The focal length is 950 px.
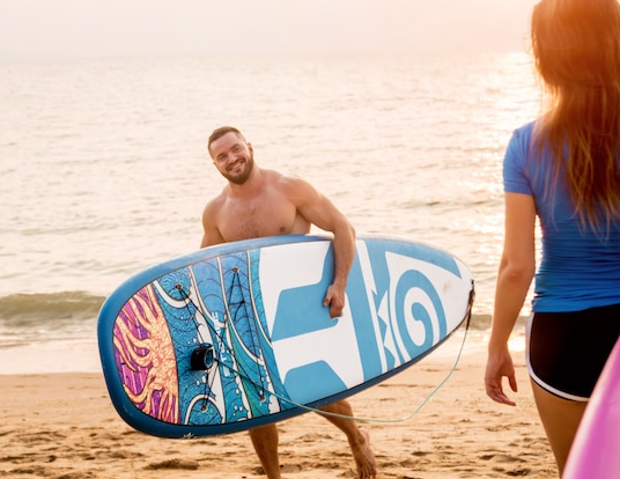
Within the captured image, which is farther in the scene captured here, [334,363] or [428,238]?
[428,238]

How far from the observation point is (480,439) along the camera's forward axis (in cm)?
503

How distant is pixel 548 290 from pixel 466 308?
3262 millimetres

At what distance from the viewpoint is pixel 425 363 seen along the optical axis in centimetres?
728

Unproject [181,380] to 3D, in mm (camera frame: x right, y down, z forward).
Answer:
(-558, 608, 4109)

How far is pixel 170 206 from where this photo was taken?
1805 cm

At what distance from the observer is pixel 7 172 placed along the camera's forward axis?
2369 centimetres

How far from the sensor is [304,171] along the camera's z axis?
74.1 feet

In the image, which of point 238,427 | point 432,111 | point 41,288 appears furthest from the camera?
point 432,111

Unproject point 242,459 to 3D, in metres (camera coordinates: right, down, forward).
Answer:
(-0.35, 1.15, 4.97)

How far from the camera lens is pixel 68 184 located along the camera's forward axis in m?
21.4

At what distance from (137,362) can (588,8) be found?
101 inches

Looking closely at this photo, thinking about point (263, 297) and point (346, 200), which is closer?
point (263, 297)

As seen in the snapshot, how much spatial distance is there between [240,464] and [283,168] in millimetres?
18807

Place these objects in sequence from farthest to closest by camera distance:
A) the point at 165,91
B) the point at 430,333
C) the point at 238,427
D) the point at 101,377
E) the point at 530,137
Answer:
the point at 165,91
the point at 101,377
the point at 430,333
the point at 238,427
the point at 530,137

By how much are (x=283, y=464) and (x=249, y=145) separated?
1661 mm

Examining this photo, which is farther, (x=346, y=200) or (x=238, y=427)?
(x=346, y=200)

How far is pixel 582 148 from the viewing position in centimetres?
204

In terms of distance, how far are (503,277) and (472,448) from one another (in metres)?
2.84

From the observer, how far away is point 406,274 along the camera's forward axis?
5073 mm

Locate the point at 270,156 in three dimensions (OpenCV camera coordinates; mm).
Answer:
(-1081, -2242, 25689)

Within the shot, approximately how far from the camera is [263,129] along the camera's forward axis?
33.3 m

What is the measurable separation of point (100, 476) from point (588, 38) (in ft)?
11.5
